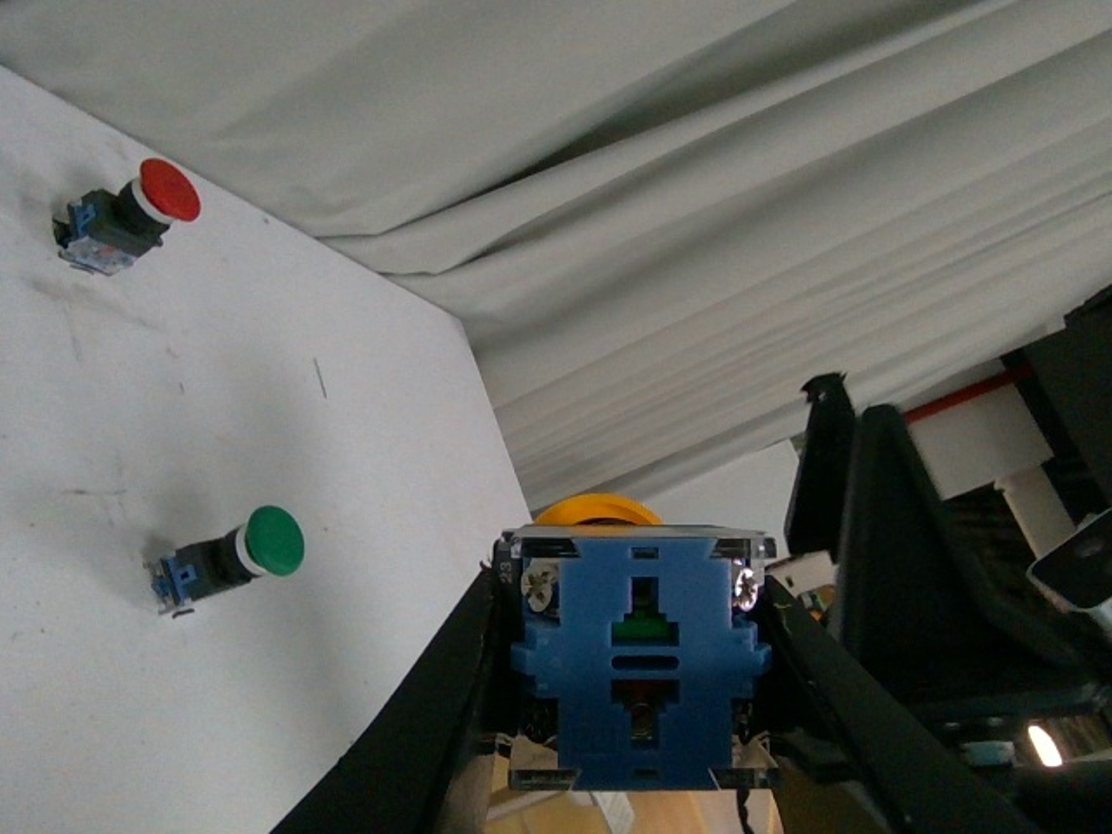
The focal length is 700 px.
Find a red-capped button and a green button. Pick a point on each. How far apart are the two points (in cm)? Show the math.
Red-capped button: pixel (167, 190), depth ≈ 38.8 cm
Green button: pixel (275, 542), depth ≈ 35.7 cm
Offset in the image plane ≈ 20.7 cm
Depth offset = 38.8 - 35.7 = 3.1 cm
Distance = sqrt(offset in the image plane^2 + depth offset^2) = sqrt(20.7^2 + 3.1^2) = 20.9 cm
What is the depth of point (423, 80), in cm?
50.8
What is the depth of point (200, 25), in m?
0.41
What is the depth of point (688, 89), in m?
0.63
